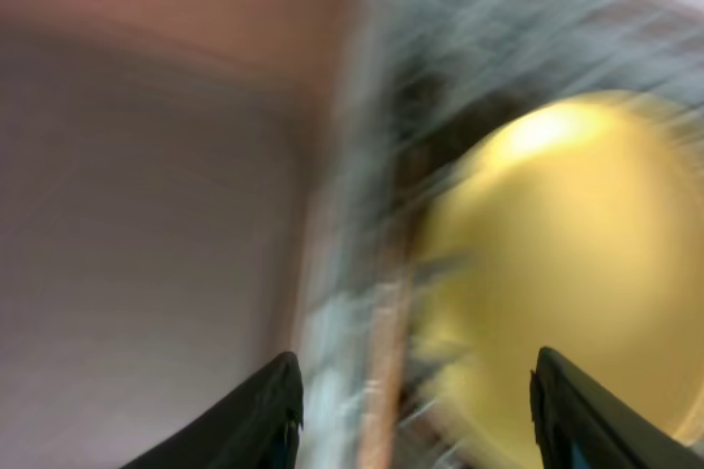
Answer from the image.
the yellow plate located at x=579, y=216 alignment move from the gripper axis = right by 122 millimetres, then down by 46 millimetres
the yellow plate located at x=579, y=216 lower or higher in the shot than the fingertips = higher
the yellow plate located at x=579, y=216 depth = 307 millimetres
